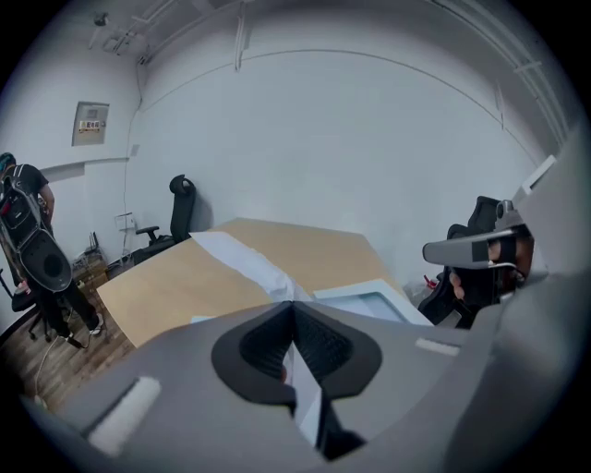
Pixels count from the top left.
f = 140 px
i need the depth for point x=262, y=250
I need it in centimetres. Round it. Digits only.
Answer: 67
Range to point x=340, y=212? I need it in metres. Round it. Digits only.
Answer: 1.02
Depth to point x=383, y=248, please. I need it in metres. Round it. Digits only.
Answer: 1.04
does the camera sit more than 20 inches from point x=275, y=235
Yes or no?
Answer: Yes
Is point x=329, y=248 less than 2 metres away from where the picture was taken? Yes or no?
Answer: Yes
